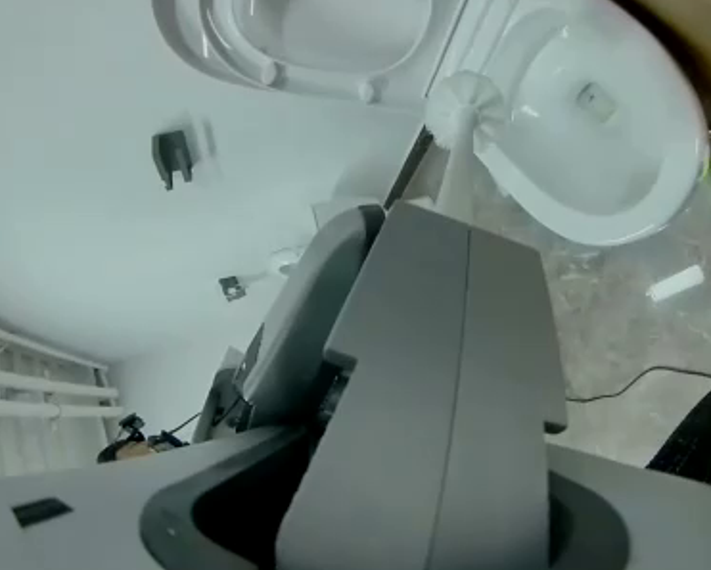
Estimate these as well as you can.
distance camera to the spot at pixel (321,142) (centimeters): 112.3
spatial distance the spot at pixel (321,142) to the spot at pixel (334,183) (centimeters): 28.9
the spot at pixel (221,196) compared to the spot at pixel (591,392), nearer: spot at pixel (591,392)
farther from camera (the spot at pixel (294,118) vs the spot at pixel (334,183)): spot at pixel (334,183)
